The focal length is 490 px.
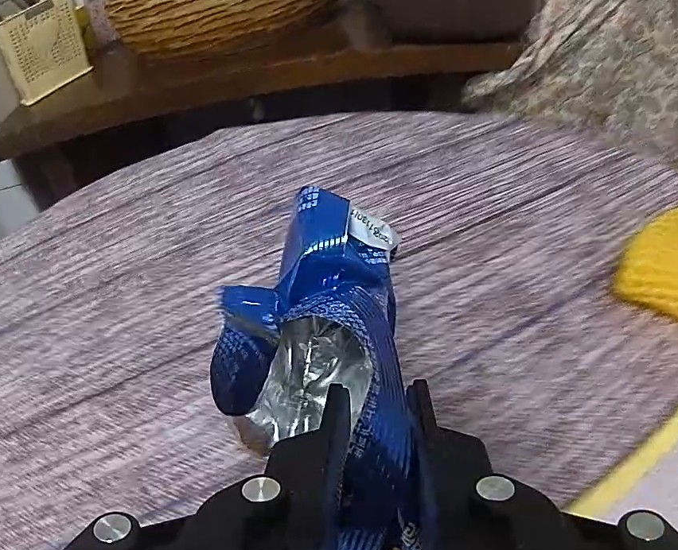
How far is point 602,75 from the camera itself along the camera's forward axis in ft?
1.830

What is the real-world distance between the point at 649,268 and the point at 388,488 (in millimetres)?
200

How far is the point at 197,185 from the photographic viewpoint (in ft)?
1.186

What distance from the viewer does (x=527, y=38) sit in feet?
1.780

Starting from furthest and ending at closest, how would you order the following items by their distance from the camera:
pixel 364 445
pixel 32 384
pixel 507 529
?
pixel 32 384, pixel 364 445, pixel 507 529

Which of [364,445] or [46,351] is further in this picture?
[46,351]

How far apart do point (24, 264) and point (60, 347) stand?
0.363 ft

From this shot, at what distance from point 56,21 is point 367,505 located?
83.1 cm

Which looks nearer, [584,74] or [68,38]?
[584,74]

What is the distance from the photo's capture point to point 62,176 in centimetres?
68.1

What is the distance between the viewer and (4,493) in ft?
0.634

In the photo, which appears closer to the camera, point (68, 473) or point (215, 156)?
point (68, 473)

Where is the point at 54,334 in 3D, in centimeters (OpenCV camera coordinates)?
(-18.0, 3.7, 26.9)

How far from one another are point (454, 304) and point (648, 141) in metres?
0.590

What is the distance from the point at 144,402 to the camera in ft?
0.754

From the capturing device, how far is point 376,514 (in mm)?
98

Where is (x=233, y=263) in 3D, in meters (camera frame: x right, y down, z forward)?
(-0.064, -0.007, 0.294)

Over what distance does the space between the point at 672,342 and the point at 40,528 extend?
13.13 inches

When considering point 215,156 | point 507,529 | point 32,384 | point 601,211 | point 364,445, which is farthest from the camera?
point 215,156

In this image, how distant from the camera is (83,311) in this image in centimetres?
28.1

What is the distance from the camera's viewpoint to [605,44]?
0.529m

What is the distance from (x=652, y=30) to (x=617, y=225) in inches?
18.24

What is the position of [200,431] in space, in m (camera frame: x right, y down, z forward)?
(-0.066, 0.073, 0.215)
